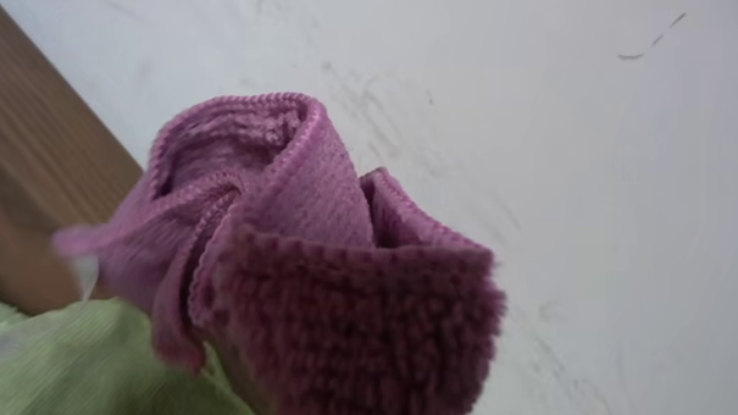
How far is the surface at <501, 371> from me, looking through this camera? [inches] Answer in a sentence.
=> The depth at the surface at <501, 371> is 12 inches.
How far is the surface at <183, 81> from me, looking through this camera? [inches] Answer in a sentence.
=> The depth at the surface at <183, 81> is 12 inches.
How far is the surface at <109, 370> from me, looking through this camera? [inches] Answer in a sentence.
=> The depth at the surface at <109, 370> is 7 inches.
